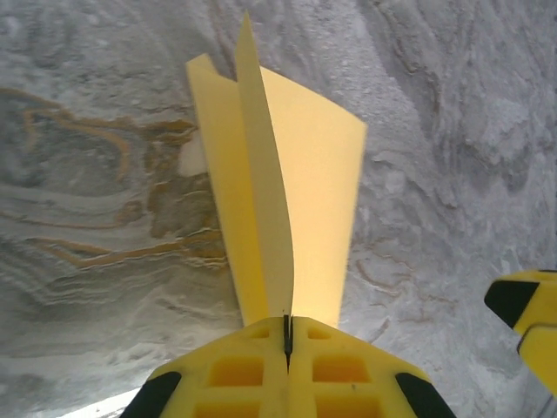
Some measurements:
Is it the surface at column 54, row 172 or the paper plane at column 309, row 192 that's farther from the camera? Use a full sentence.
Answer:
As for the surface at column 54, row 172 and the paper plane at column 309, row 192, the farther away is the paper plane at column 309, row 192.
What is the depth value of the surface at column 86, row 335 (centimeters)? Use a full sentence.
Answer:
The distance from the camera to the surface at column 86, row 335 is 10.3 cm.
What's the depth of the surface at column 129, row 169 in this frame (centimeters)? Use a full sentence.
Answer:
The range from the camera to the surface at column 129, row 169 is 11.1 cm.
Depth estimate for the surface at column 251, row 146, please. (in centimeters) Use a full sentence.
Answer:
Looking through the camera, the surface at column 251, row 146 is about 14.3 cm away.
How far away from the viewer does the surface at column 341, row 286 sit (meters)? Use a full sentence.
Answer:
The surface at column 341, row 286 appears at a camera distance of 0.181 m.
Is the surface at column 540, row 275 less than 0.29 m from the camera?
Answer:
Yep.
